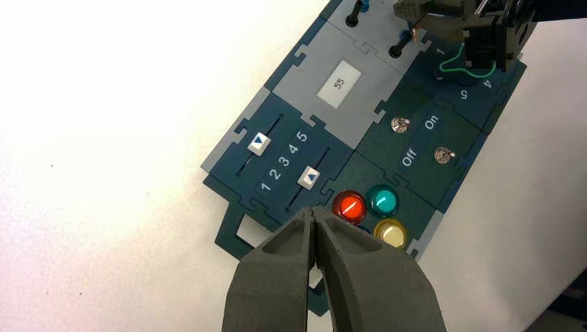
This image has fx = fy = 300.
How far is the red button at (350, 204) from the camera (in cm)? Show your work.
True size ~ 3.1 cm
Endpoints: (336, 197), (365, 213)
Size in the image = sqrt((365 - 336)**2 + (213 - 197)**2) = 33 px
Distance from the camera = focal length * true size / size in the image = 300 * 3.1 / 33 = 28.2 cm
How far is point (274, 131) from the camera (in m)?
0.290
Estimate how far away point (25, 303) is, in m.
0.321
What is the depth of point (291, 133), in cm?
29.2
